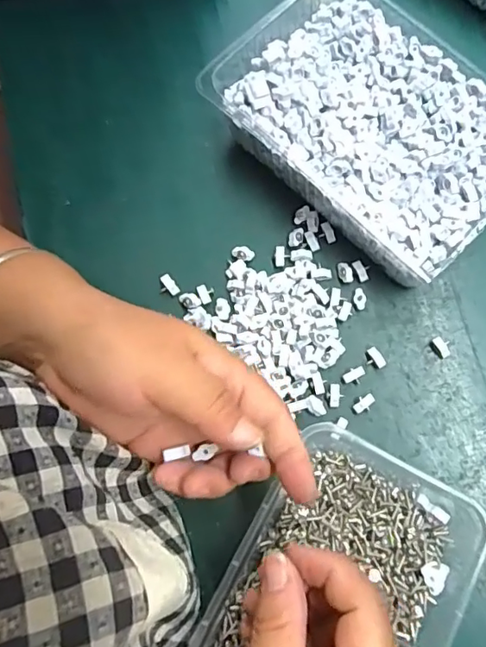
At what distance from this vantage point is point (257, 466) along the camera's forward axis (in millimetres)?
246

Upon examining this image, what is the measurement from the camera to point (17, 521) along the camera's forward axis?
7.34 inches

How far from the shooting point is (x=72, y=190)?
35.8 cm

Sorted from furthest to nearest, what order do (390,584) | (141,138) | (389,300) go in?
(141,138) > (389,300) > (390,584)

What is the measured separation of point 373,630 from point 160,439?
0.130 meters

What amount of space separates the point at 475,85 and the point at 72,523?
0.311 m

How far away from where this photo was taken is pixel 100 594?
0.619 ft

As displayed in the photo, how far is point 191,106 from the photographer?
36.1 cm

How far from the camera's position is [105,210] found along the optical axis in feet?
1.164

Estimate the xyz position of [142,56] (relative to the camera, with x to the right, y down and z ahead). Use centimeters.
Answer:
(-6.9, -19.5, 37.7)

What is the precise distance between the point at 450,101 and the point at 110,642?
31.6cm

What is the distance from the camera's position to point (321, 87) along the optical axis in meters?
0.304

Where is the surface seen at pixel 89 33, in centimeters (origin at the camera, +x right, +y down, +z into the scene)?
(-11.0, -21.8, 39.3)

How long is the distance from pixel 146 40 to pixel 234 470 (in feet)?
1.032

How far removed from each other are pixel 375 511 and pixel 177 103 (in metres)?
0.296

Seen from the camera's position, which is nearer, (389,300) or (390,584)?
(390,584)

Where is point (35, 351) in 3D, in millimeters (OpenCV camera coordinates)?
(-92, 12, 254)

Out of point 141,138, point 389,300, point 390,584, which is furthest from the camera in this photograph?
point 141,138

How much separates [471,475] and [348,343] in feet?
0.353

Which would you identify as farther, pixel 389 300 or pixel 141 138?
pixel 141 138

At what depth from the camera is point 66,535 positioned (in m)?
0.191

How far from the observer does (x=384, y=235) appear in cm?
28.4
